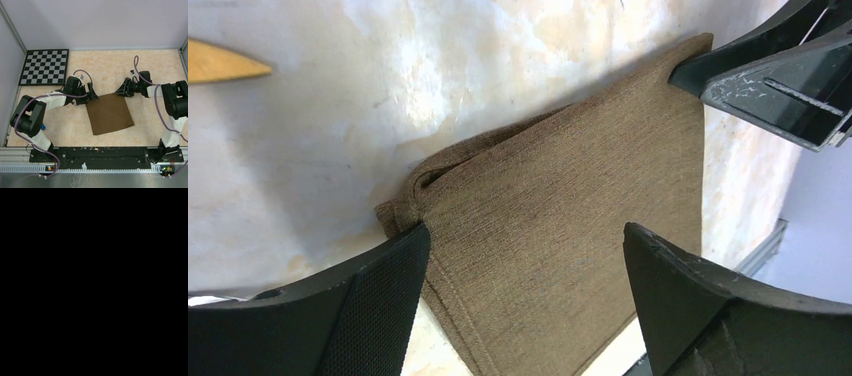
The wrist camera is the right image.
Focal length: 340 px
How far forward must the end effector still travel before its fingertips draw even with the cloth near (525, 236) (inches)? 0.9
